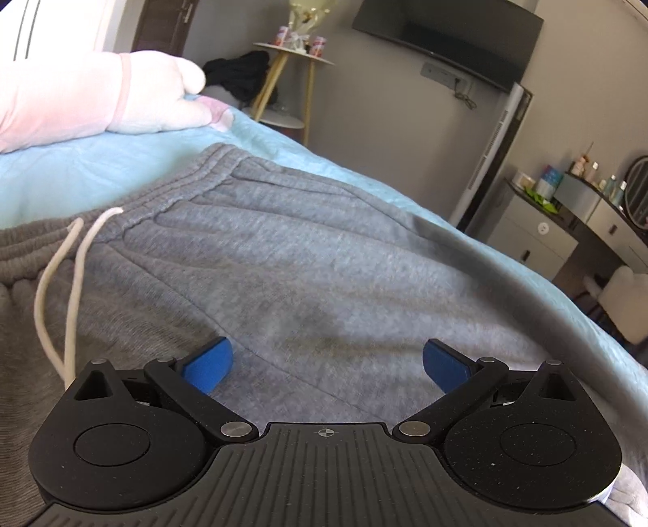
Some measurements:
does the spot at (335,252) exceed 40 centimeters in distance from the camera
no
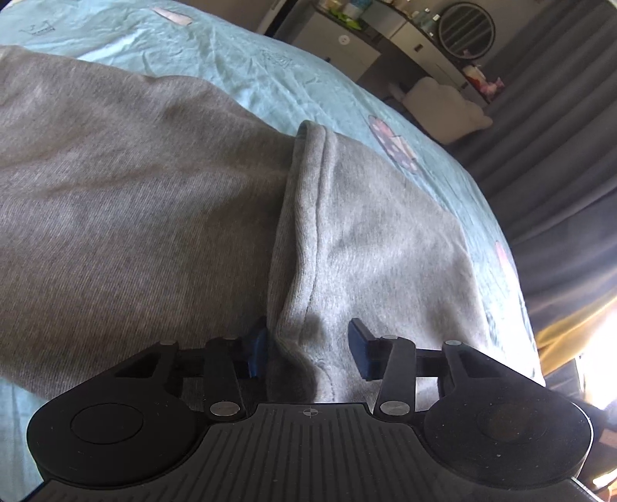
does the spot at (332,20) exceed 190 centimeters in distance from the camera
no
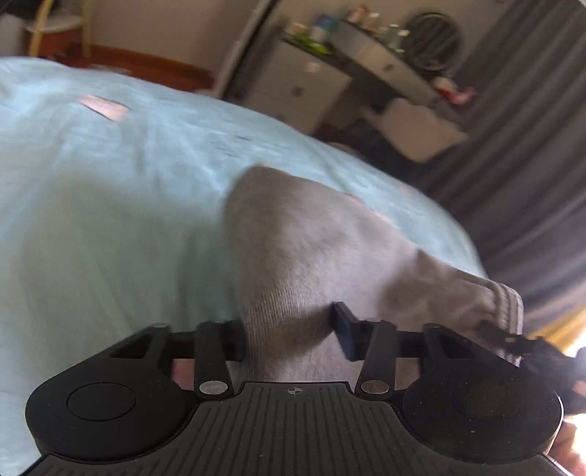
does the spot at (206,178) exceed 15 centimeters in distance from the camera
yes
